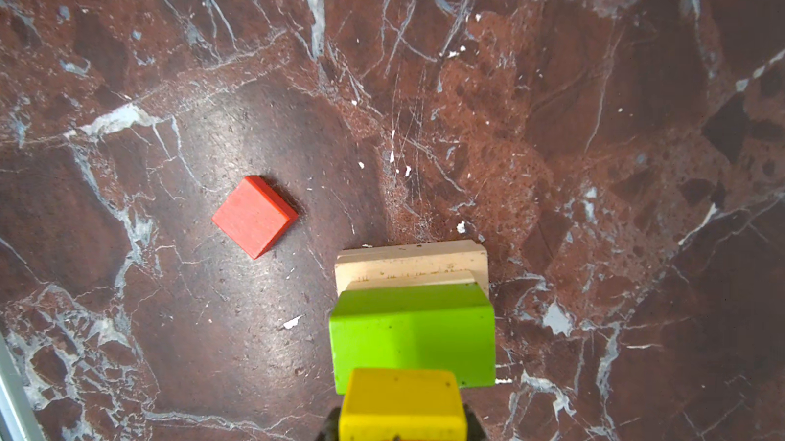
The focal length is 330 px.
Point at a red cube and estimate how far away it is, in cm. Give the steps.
Location: (254, 216)
Edges: (230, 194), (277, 237)
Size in pixels = √((277 − 230)² + (237 − 194)²) = 64 px
Physical size ≈ 3.2 cm
Distance = focal length × physical size / size in pixels = 330 × 3.2 / 64 = 16.5 cm
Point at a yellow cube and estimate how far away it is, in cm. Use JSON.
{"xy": [404, 426], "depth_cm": 7.7}
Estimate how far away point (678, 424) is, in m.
0.207
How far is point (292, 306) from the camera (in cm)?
19.8
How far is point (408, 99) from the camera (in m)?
0.177
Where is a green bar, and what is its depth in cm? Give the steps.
Location: (427, 326)
Edges: (331, 342), (494, 333)
Size in pixels = √((494 − 331)² + (342 − 333)²) = 163 px
Physical size ≈ 6.0 cm
Distance = focal length × physical size / size in pixels = 330 × 6.0 / 163 = 12.1 cm
